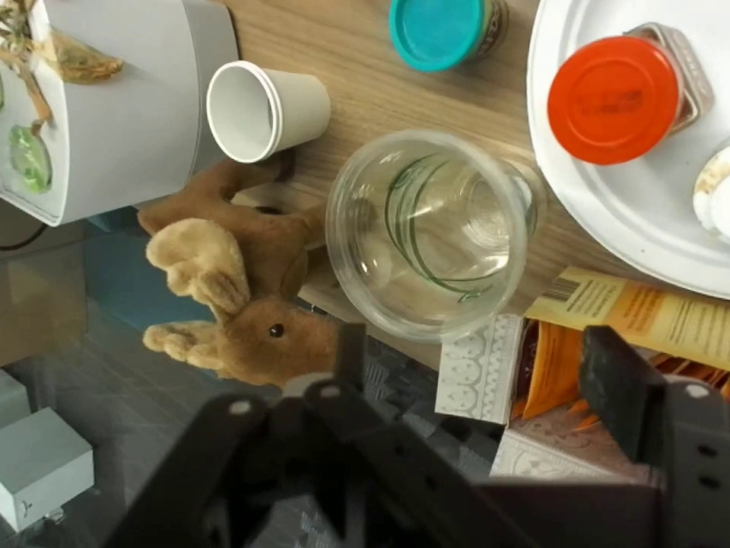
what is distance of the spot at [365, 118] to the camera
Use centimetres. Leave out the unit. 38.0
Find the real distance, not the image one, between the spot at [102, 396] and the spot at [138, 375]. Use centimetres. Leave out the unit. 50.9
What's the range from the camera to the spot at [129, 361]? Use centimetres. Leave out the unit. 289.3
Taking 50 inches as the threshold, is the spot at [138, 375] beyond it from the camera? Yes
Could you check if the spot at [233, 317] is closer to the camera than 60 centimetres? Yes
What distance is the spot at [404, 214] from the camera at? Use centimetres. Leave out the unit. 28.5
